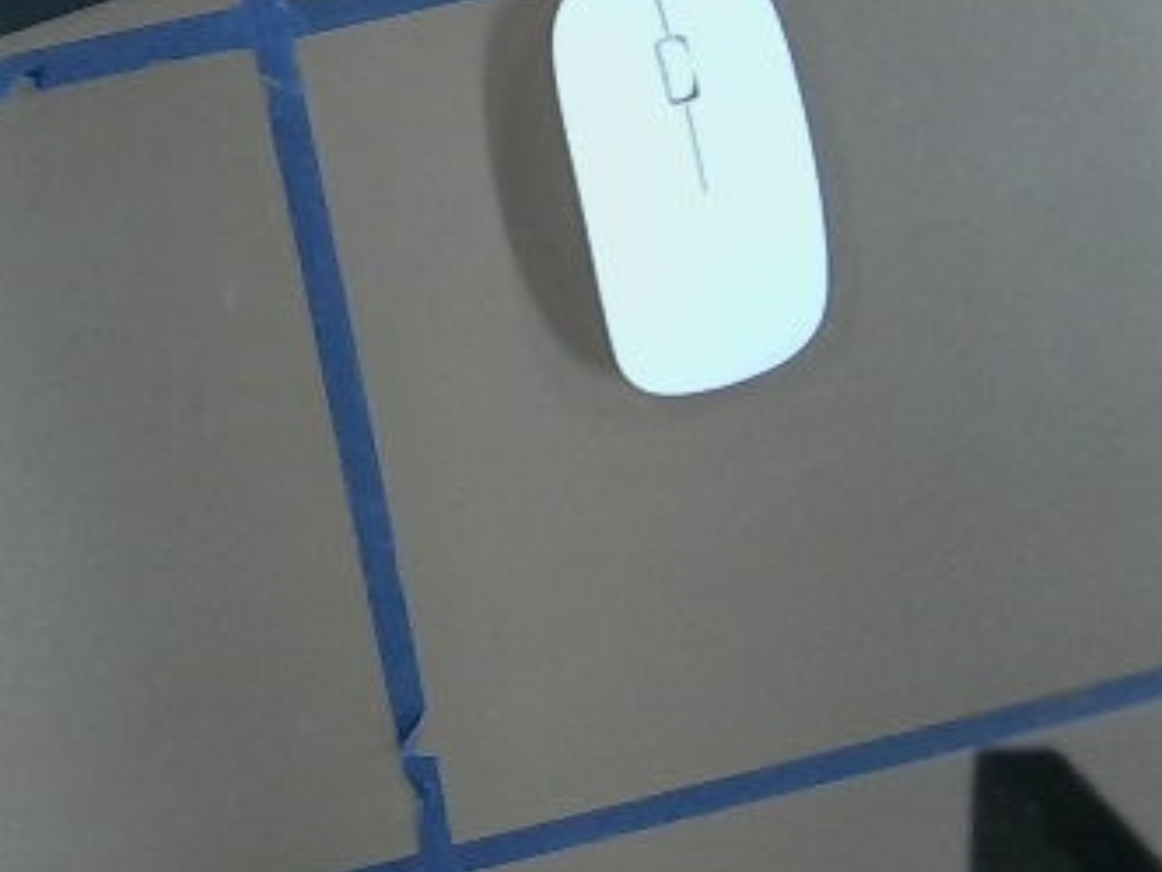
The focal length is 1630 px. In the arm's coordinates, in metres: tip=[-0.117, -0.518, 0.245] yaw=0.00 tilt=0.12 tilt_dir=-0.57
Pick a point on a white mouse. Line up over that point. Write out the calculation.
White mouse: at (677, 82)
Spot straight below the gripper: (293, 262)
Error right in the image ~ 0.091 m
Error up in the image ~ 0.044 m
Image right, in the arm's axes = (cos(yaw), sin(yaw)) = (cos(0.00), sin(0.00)) = (1.000, 0.000)
Image up, in the arm's axes = (-sin(yaw), cos(yaw)) = (0.000, 1.000)
Move = error right * image right + error up * image up = 0.091 * (1.000, 0.000) + 0.044 * (0.000, 1.000) = (0.091, 0.044) m
Target = tip + move = (-0.117, -0.518) + (0.091, 0.044) = (-0.026, -0.474) m
Length of the move = sqrt(0.091**2 + 0.044**2) = 0.101 m
Already lined up (within 0.02 m)? 0.101 >= 0.02, so no
